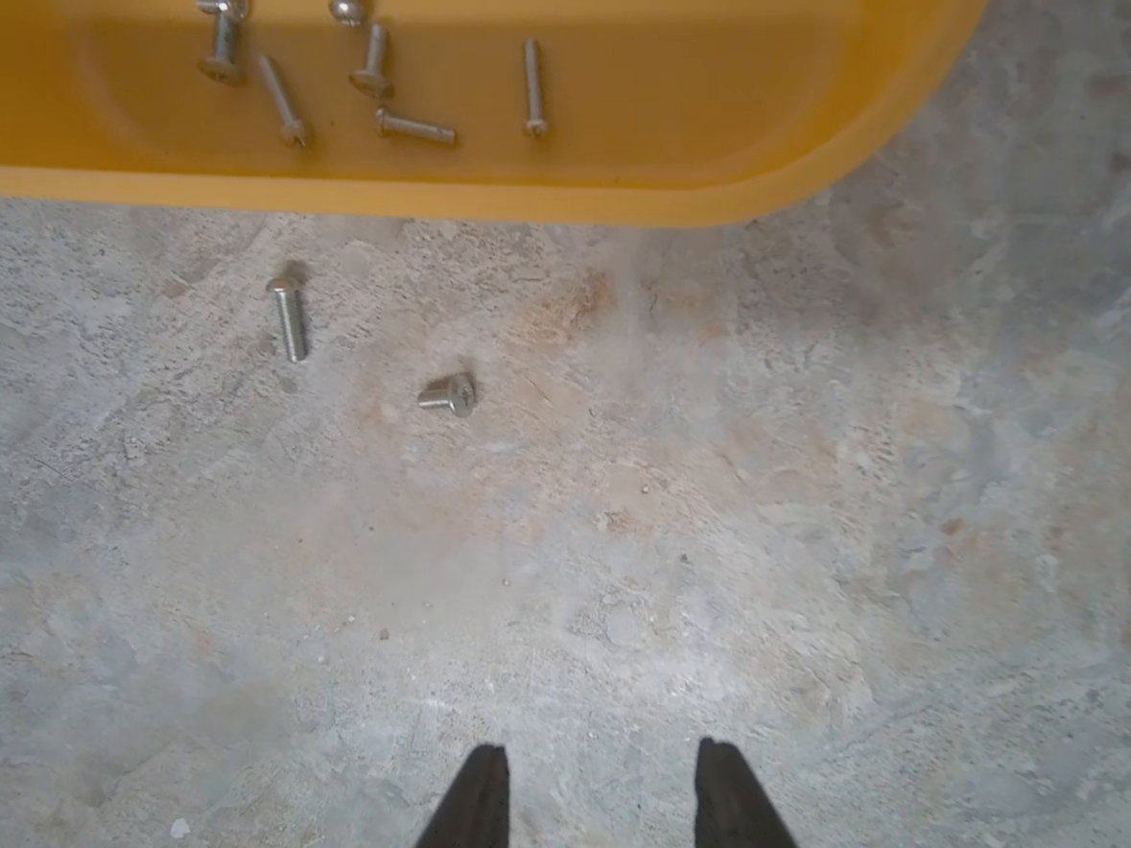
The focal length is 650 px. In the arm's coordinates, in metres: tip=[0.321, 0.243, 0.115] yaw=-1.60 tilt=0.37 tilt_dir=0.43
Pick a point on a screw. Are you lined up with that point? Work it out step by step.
Screw: pixel (280, 284)
Going straight down, the gripper lands at: (664, 537)
Gap right in the image: about -0.115 m
Gap up in the image: about 0.070 m
Image right, in the arm's axes = (cos(yaw), sin(yaw)) = (cos(-1.60), sin(-1.60)) = (-0.029, -1.000)
Image up, in the arm's axes = (-sin(yaw), cos(yaw)) = (1.000, -0.029)
Move = gap right * image right + gap up * image up = -0.115 * (-0.029, -1.000) + 0.070 * (1.000, -0.029) = (0.073, 0.113) m
New position = tip + move = (0.321, 0.243) + (0.073, 0.113) = (0.394, 0.356) m
Distance to move = sqrt(0.073^2 + 0.113^2) = 0.135 m
Lined up (within 0.02 m)? 0.135 >= 0.02, so no
